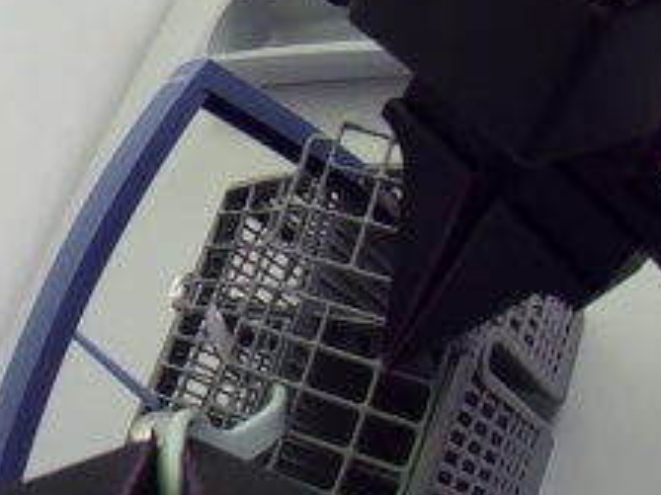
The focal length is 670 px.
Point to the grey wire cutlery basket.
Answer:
[449,428]

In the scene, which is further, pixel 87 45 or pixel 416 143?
pixel 87 45

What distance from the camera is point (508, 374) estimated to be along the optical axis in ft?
0.804

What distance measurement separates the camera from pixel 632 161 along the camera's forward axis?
13.1 cm

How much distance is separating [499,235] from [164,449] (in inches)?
3.52

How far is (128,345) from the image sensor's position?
0.520m

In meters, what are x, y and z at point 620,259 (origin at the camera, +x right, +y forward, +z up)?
(0.063, 0.135, -0.002)

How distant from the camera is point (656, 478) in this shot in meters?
0.256

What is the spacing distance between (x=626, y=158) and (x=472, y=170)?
37mm

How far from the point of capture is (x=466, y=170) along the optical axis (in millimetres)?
152

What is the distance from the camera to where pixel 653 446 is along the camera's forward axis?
0.264 metres

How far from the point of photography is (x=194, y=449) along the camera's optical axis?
0.304ft

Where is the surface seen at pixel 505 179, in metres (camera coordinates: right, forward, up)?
(0.041, 0.153, 0.016)

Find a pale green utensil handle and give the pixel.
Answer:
(173, 466)

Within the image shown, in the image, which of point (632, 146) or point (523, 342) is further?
point (523, 342)

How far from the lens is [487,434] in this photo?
221 millimetres

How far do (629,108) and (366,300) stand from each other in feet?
0.476

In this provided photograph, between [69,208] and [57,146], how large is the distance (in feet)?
0.254

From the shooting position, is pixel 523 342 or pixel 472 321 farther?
pixel 523 342
